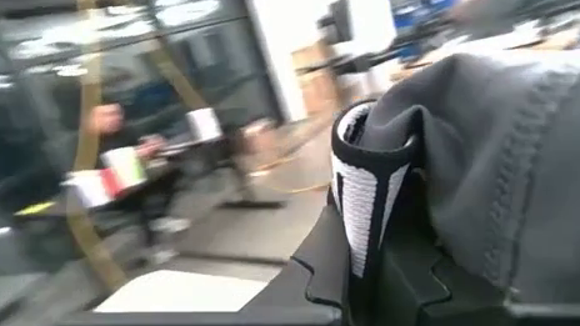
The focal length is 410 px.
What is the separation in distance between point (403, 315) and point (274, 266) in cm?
273.8

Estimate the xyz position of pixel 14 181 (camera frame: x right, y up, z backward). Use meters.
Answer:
(-2.131, -0.142, -3.261)

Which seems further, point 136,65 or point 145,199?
point 136,65

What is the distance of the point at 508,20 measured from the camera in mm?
3376

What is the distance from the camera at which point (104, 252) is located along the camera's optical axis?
3.09 meters

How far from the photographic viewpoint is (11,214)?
10.602 ft

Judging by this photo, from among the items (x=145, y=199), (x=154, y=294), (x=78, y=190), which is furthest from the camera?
(x=145, y=199)

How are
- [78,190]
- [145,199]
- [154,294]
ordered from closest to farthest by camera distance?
1. [154,294]
2. [78,190]
3. [145,199]

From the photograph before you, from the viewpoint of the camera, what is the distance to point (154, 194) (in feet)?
10.28

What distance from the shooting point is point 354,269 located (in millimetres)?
88

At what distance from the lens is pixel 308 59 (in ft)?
14.86

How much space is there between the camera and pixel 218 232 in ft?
11.40

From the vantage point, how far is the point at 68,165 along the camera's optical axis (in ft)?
11.48

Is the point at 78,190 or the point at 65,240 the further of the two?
the point at 65,240

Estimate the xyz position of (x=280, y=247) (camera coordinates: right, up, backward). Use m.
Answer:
(-0.061, -0.606, -2.913)

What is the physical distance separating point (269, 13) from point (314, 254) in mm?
4985

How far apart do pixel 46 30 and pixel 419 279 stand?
13.648 feet

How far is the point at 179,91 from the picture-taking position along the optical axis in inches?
167.14

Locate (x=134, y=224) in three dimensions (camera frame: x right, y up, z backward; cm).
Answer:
(-118.6, -46.7, -318.4)

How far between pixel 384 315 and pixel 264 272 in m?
2.72

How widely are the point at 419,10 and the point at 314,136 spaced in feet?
6.49

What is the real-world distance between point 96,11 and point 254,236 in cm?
253.1
